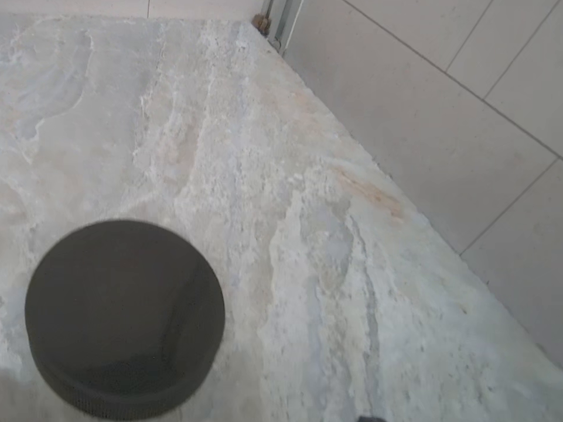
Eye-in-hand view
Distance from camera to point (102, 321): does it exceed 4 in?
Yes.

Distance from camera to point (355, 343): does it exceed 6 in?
Yes.

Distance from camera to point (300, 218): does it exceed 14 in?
No.

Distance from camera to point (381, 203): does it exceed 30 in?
No.

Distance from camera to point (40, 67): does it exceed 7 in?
Yes.

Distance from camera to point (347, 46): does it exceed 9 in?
Yes.

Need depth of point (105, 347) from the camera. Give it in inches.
5.6

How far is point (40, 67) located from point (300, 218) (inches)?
9.2

